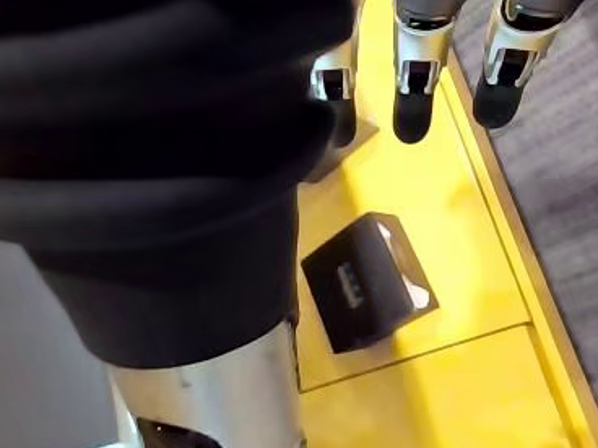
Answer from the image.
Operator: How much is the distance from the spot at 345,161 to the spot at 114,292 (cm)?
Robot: 50.3
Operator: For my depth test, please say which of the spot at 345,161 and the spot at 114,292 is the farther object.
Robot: spot at 345,161
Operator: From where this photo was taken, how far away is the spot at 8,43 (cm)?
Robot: 4.5
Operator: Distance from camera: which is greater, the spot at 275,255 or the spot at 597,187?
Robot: spot at 597,187
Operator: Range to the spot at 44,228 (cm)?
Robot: 4.8
